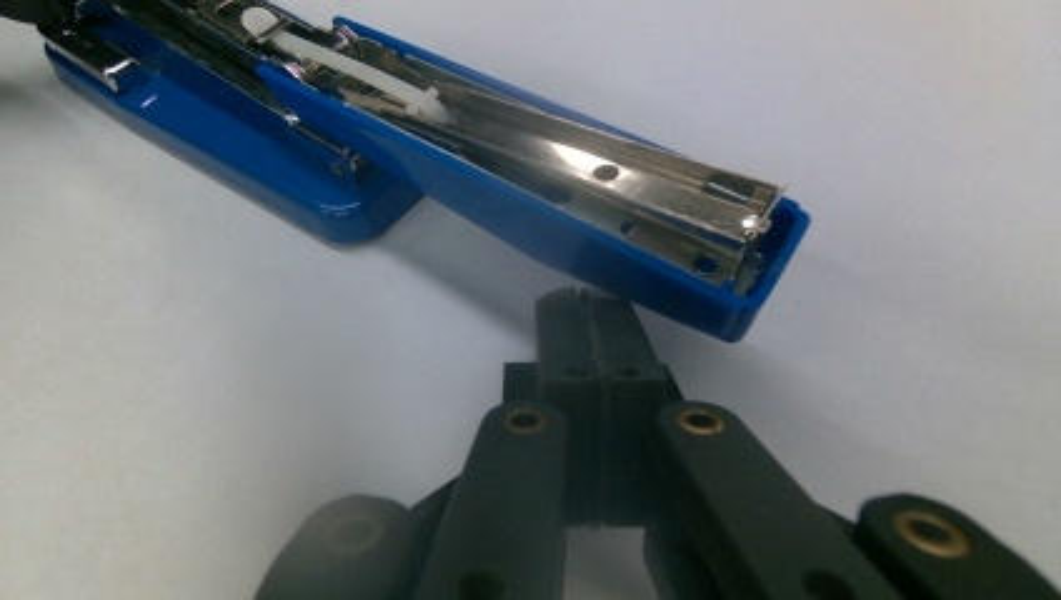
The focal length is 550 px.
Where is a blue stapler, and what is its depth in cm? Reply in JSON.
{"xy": [344, 126], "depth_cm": 11.4}
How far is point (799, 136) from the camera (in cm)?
15.0
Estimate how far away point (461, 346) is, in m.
0.117
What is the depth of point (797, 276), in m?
0.125
